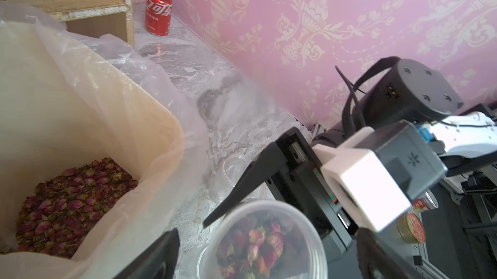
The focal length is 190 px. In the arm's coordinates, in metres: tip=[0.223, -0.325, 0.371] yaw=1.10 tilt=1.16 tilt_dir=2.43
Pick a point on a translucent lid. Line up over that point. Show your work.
Translucent lid: pixel (240, 268)
Spot straight below the gripper: (268, 238)
Error right in the image ≈ -0.013 m
Error up in the image ≈ -0.011 m
Image right, in the arm's axes = (cos(yaw), sin(yaw)) = (cos(1.10), sin(1.10)) = (0.454, 0.891)
Image up, in the arm's axes = (-sin(yaw), cos(yaw)) = (-0.891, 0.454)
Move = error right · image right + error up · image up = -0.013 · (0.454, 0.891) + (-0.011) · (-0.891, 0.454) = (0.004, -0.017) m
New position = tip + move = (0.223, -0.325) + (0.004, -0.017) = (0.227, -0.342) m
Length of the move = √(0.004² + (-0.017)²) = 0.017 m
Lined up to begin with (within 0.02 m)? 0.017 < 0.02, so yes
